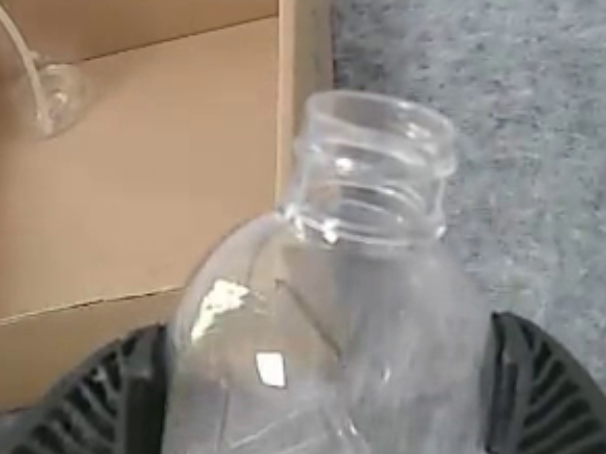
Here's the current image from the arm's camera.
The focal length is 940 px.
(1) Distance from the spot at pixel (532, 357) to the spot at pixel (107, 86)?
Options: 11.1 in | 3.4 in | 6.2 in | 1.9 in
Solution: 11.1 in
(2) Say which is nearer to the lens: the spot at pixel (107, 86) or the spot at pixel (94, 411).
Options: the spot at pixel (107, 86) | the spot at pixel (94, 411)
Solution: the spot at pixel (94, 411)
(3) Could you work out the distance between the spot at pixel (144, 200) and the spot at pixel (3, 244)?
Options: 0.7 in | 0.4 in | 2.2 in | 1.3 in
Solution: 2.2 in
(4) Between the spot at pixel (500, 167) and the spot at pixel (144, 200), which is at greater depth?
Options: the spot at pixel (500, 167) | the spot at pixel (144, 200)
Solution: the spot at pixel (144, 200)
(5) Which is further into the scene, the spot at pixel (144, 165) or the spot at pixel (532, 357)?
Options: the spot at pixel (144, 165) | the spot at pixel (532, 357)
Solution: the spot at pixel (144, 165)
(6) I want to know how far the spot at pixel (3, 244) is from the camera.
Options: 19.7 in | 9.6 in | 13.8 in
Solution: 13.8 in
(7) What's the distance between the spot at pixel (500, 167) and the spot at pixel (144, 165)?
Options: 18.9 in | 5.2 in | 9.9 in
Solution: 5.2 in
